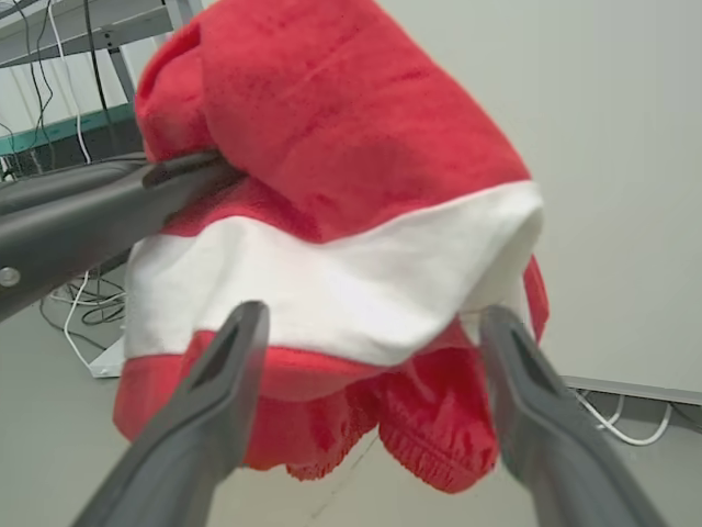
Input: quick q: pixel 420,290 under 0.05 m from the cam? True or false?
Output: false
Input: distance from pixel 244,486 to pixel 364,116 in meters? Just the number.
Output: 0.818
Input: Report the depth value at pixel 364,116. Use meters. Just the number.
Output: 0.114
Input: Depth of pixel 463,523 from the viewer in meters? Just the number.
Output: 0.665
